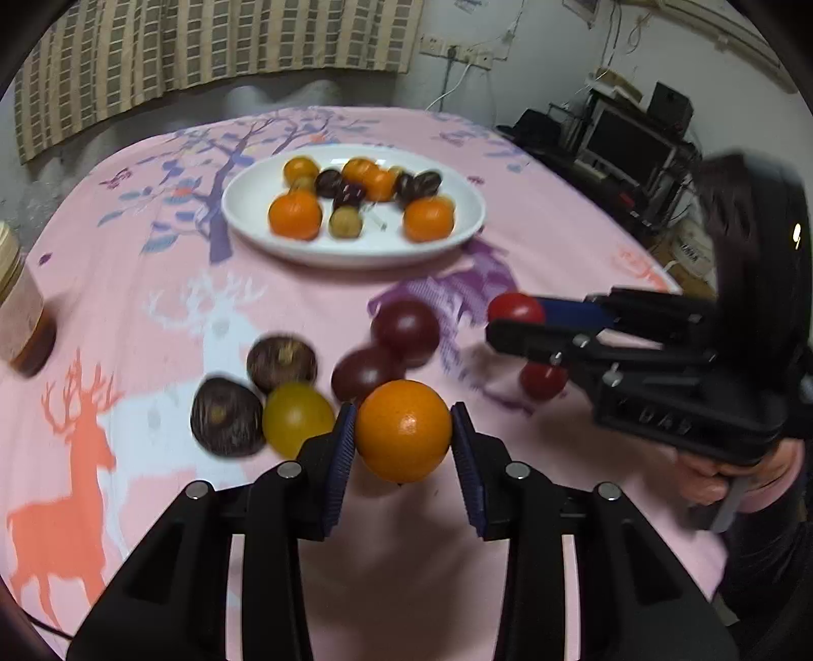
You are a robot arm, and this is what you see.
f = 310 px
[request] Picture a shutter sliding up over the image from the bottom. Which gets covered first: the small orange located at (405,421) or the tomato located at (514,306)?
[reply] the small orange
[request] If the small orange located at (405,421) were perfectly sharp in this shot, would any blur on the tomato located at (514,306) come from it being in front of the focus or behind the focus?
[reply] behind the focus
